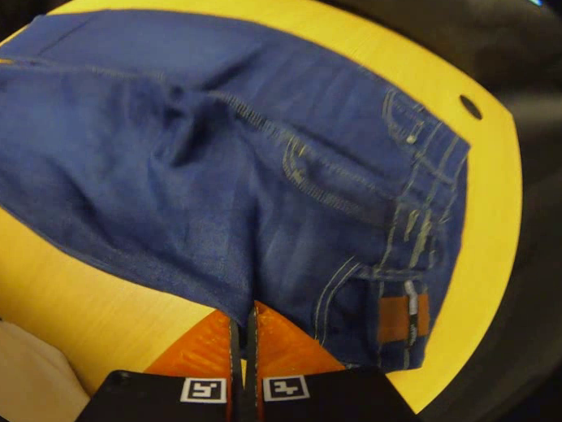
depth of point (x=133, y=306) ~16.9 cm.
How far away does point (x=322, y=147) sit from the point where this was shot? ~21.4 cm.
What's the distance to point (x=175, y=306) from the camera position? ~17.5 cm.
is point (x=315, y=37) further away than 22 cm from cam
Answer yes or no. Yes.
